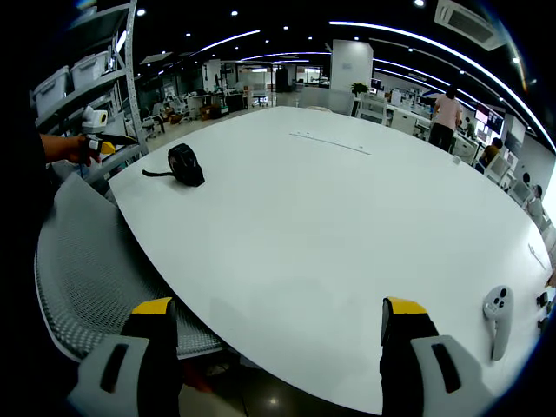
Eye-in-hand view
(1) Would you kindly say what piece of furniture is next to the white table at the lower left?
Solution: A grey mesh chair
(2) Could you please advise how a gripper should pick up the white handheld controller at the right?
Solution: Grip it gently around its handle
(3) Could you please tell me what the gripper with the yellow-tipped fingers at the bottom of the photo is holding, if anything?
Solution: Nothing; its fingers are open
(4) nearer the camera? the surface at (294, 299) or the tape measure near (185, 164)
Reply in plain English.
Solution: The surface at (294, 299).
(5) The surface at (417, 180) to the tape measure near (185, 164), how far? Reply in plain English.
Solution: 23.3 inches
